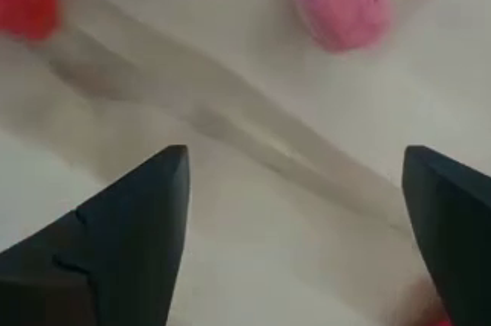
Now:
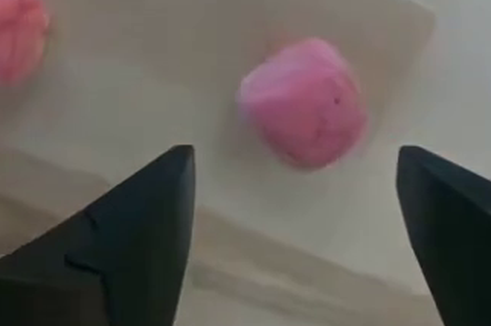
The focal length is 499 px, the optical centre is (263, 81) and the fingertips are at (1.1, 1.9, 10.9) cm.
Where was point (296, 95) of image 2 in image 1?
out of view
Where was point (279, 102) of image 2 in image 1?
out of view
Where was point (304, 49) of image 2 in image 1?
out of view
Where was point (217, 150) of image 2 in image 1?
[260, 30]
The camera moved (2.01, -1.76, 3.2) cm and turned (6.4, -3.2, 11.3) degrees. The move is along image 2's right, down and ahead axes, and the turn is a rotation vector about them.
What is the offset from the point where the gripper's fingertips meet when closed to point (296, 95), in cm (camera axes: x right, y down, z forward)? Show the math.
In image 1: out of view, so can't triangulate
Depth by eye ~ 10.6 cm
Right of the camera = (x - centre x) * depth / focal length = (296 - 263) * 10.6 / 499 = 0.7 cm
Down from the camera = (y - centre y) * depth / focal length = (95 - 81) * 10.6 / 499 = 0.3 cm
From the fingertips = (right, down, depth) - fingertips = (0.7, 0.3, 10.6) - (1.1, 1.9, 10.9) = (-0.4, -1.6, -0.3) cm
Between the fingers? maybe
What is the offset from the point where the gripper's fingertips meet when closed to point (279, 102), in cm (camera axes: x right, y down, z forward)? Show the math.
In image 1: out of view, so can't triangulate
Depth by eye ~ 10.6 cm
Right of the camera = (x - centre x) * depth / focal length = (279 - 263) * 10.6 / 499 = 0.3 cm
Down from the camera = (y - centre y) * depth / focal length = (102 - 81) * 10.6 / 499 = 0.4 cm
From the fingertips = (right, down, depth) - fingertips = (0.3, 0.4, 10.6) - (1.1, 1.9, 10.9) = (-0.8, -1.5, -0.3) cm
Between the fingers? maybe
